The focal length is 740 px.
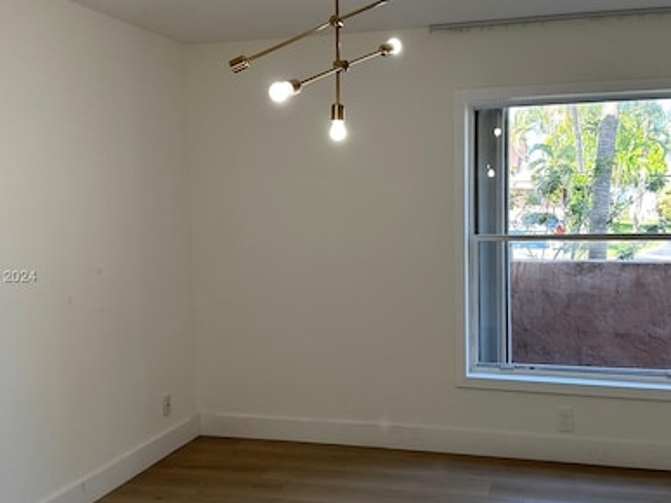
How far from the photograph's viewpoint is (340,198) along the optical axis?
4.39 m

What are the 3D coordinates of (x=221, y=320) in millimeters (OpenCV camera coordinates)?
(-716, 433, 4690)

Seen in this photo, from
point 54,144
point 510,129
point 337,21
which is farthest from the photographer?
point 510,129

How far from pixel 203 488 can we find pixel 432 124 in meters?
2.33

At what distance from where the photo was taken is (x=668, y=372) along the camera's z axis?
399cm

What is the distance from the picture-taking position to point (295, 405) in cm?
458

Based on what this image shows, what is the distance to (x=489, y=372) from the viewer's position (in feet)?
14.1

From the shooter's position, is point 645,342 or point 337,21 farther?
point 645,342

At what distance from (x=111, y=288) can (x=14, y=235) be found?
74 cm

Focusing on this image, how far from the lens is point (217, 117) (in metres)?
4.59

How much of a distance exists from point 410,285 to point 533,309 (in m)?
0.73

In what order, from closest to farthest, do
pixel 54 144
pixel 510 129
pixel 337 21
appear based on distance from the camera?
pixel 337 21, pixel 54 144, pixel 510 129

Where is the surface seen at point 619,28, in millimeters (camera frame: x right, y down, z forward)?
(1479, -1156, 3835)

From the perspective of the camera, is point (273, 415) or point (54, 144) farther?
point (273, 415)

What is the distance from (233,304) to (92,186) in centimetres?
125

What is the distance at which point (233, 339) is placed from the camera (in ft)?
15.3

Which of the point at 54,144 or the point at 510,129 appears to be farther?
the point at 510,129

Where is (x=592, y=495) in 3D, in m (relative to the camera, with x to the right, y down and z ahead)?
(1.27, 1.21, 3.58)

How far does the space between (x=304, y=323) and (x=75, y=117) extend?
1746mm

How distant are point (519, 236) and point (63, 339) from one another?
2466mm

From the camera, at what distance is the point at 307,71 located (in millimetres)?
4400

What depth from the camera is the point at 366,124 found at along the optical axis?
14.1 ft

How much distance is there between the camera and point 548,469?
3.95m
